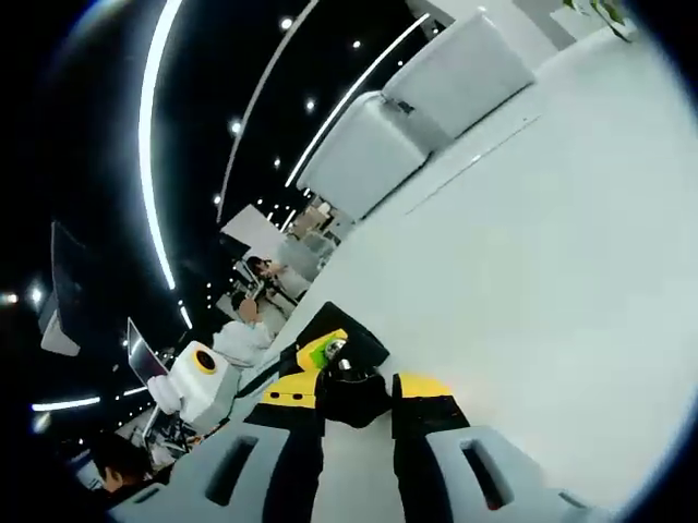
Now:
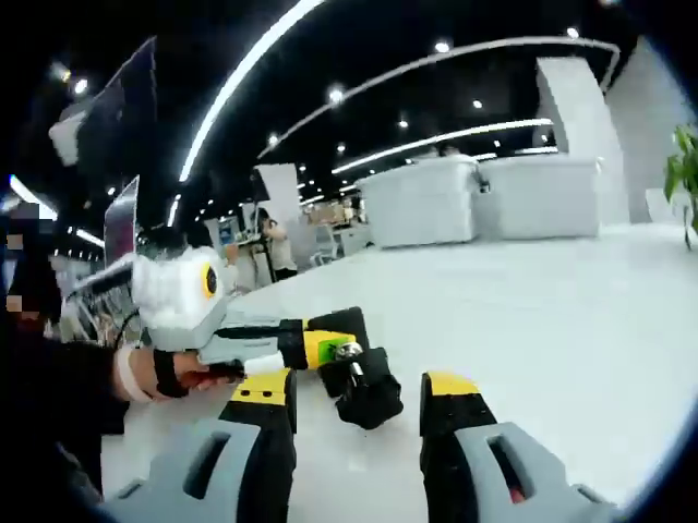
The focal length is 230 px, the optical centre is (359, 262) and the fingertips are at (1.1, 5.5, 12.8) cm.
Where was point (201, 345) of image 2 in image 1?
[227, 413]
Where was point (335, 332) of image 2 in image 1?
[323, 336]
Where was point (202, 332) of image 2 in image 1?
[222, 403]
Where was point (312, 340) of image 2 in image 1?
[304, 355]
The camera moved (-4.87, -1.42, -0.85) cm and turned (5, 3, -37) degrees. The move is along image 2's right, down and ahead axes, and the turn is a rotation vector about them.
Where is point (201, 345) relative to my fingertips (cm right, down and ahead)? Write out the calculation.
In image 1: (227, 413)
Lens distortion: too large to triangulate
Estimated depth: about 14.1 cm
Right of the camera: about -12.5 cm
Down from the camera: about 6.6 cm
From the fingertips = (right, down, depth) - fingertips = (-12.5, 6.6, 14.1) - (1.1, 5.5, 12.8) = (-13.6, 1.1, 1.3) cm
Is that point where the fingertips would close? no
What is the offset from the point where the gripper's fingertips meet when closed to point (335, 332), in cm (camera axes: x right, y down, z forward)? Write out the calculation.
In image 1: (323, 336)
Lens distortion: small
With the camera's turn undone = (323, 336) rotated by (-5, -3, 37) degrees = (265, 316)
Shift in x = 265 - 335 = -70 px
Pixels from centre = 265 - 359 = -94 px
Depth = (focal length * move right - pixels from centre * move ahead) / shift = (230 * (-4.87) - (-94) * (-0.85)) / (-70) = (-1120.1 - 79.9) / (-70) = -1200 / (-70) = 17.1 cm
Right of the camera: about -1.9 cm
Down from the camera: about 5.4 cm
From the fingertips = (right, down, depth) - fingertips = (-1.9, 5.4, 17.1) - (1.1, 5.5, 12.8) = (-3.0, -0.1, 4.3) cm
Is that point where the fingertips would close? no
